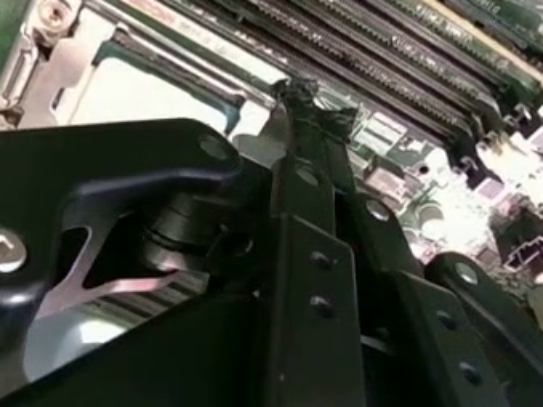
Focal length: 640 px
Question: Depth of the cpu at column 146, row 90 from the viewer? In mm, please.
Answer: 170 millimetres

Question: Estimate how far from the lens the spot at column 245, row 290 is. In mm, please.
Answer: 91 millimetres

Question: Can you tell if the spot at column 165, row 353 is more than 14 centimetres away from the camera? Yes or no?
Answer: No

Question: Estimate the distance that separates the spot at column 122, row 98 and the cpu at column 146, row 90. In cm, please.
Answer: 0.8 centimetres

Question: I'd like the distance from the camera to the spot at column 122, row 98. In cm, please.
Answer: 17.2 centimetres

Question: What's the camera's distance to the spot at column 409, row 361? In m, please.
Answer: 0.087 metres

